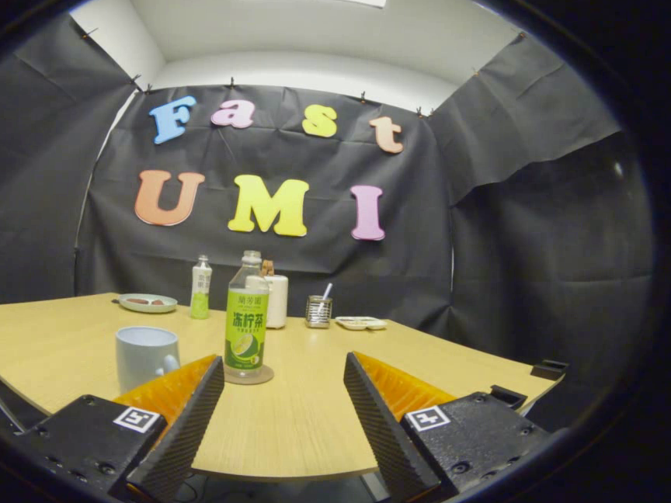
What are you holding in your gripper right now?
Nothing, it's empty.
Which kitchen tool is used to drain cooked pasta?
A colander.
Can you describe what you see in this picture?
My open gripper is facing a light wooden table with bottles, a mug, plates and a few containers on it, in front of a black curtain decorated with colourful letters.
What distance is the spot at (121, 163) from the camera at? Reply in plain English.
From the lens, the spot at (121, 163) is about 81.4 cm away.
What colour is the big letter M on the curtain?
Yellow.
